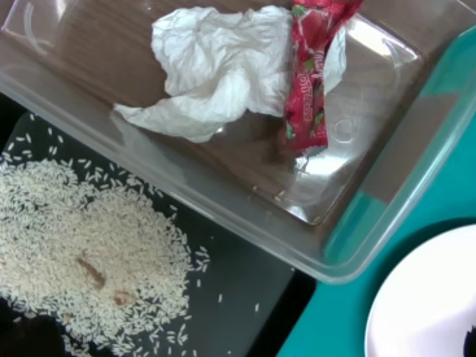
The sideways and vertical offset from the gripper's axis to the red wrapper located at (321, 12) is 2 inches right and 2 inches up.
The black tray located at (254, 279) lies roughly 10 inches from the fingertips.
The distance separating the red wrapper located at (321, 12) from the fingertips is 10 inches.
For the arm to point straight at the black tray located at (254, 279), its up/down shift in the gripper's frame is 6 inches down.
